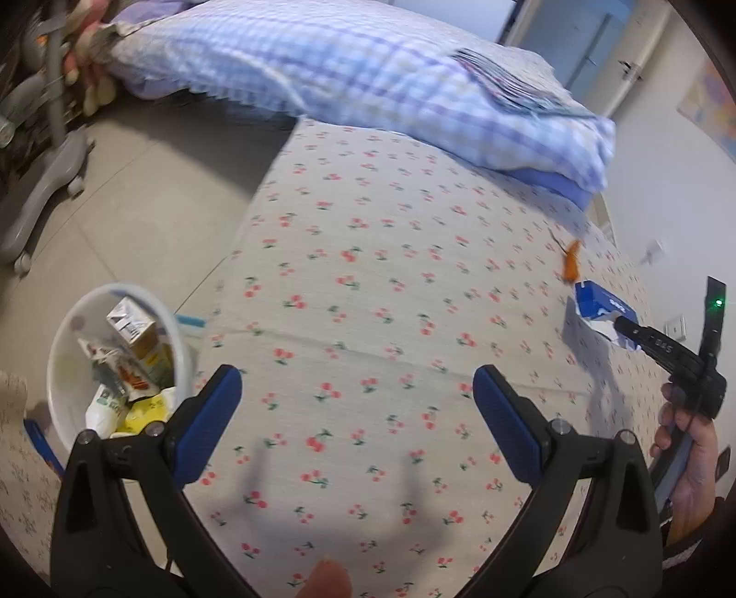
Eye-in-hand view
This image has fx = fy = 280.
Prompt: Let me know the depth of the surface at (367, 77). (in cm) Answer in JSON.
Response: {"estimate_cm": 36.4}

Prompt: distance the surface at (367, 77) and the surface at (262, 521)
(in cm) Answer in JSON.
Response: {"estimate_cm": 55.7}

Prompt: I'm wondering how far the surface at (492, 173) is from the surface at (273, 250). (in cm) Answer in JSON.
Response: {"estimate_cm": 33.1}

Prompt: From where the camera is, is the surface at (458, 268) the more distant one compared to the surface at (574, 223)? Answer in JSON.
Response: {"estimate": false}

Prompt: Estimate the depth separation of the surface at (187, 259) relative to the surface at (273, 250). (in cm) Answer in JSON.
Response: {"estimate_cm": 30.2}

